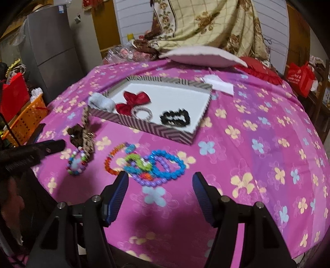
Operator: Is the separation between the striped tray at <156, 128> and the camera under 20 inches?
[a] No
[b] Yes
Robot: [b] Yes
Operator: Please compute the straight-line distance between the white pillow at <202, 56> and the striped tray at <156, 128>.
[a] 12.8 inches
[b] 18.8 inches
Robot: [b] 18.8 inches
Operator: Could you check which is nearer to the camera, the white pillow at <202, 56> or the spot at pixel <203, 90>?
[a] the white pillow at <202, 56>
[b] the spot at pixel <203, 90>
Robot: [b] the spot at pixel <203, 90>
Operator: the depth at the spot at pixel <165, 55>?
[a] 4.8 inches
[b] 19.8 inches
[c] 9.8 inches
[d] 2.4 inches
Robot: [b] 19.8 inches
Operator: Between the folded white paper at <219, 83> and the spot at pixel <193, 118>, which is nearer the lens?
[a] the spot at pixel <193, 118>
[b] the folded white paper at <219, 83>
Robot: [a] the spot at pixel <193, 118>
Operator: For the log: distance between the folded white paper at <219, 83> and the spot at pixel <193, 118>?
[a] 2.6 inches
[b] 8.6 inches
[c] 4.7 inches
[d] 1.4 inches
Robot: [b] 8.6 inches
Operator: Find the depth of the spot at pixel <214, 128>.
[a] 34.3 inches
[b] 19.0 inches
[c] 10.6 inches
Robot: [c] 10.6 inches
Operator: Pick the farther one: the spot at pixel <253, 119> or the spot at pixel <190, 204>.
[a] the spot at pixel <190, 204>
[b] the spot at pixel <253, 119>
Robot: [b] the spot at pixel <253, 119>
